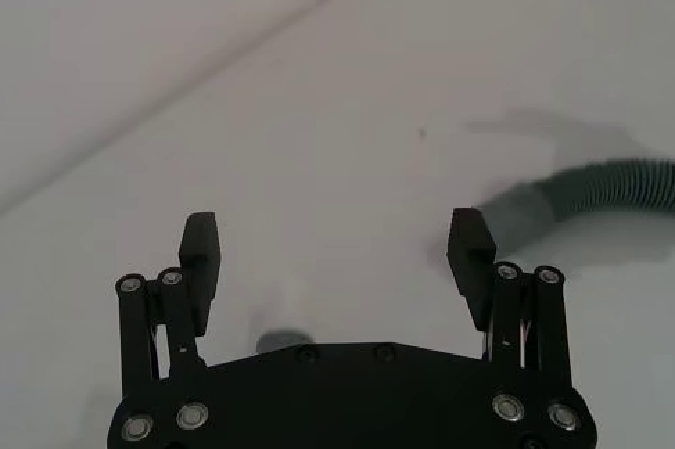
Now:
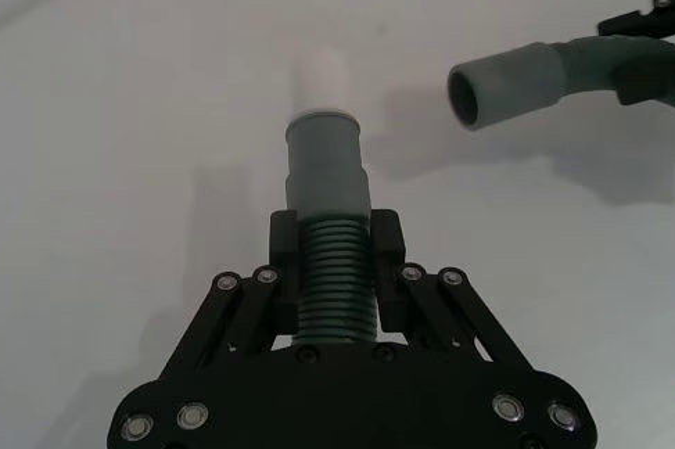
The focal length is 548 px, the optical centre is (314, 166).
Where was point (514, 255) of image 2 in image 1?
hidden
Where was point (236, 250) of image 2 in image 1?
hidden
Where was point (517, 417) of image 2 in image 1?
on the gripper
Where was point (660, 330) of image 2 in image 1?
out of view
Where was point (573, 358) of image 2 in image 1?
out of view
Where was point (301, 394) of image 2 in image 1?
on the gripper
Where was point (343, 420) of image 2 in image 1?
on the gripper
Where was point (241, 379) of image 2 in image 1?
on the gripper
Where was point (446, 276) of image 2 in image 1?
on the gripper
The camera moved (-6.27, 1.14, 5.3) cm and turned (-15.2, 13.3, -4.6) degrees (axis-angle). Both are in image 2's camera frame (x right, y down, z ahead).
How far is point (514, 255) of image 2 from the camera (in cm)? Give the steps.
Match in image 1: hidden, so can't triangulate
Depth ≈ 19.8 cm
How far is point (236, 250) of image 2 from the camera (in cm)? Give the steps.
Match in image 1: hidden, so can't triangulate
Depth ≈ 20.2 cm
